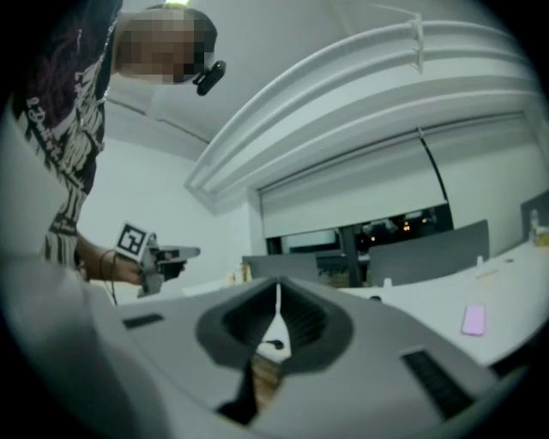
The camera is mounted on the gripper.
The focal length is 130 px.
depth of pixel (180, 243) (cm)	144.1
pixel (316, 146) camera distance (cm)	96.5
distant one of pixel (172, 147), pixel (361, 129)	pixel (172, 147)
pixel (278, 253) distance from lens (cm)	156.0
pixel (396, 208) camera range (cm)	74.7
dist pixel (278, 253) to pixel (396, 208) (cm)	128.6
